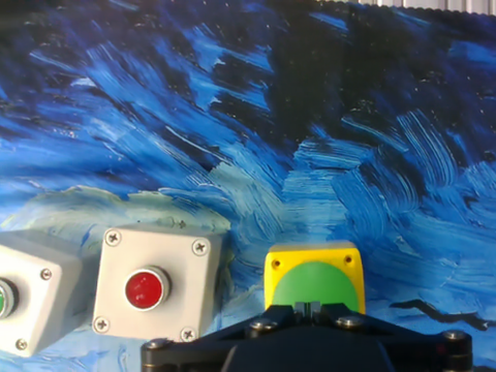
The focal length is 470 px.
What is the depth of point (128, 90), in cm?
40.5
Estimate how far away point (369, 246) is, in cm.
40.5
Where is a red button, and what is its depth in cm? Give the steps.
Position in the image: (148, 285)
Edge pixels: (127, 298), (166, 279)
Size in the image = √((166 − 127)² + (298 − 279)²) = 43 px
Real size ≈ 2.8 cm
Distance = focal length × real size / size in the image = 470 × 2.8 / 43 = 30.6 cm
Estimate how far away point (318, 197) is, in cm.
40.6
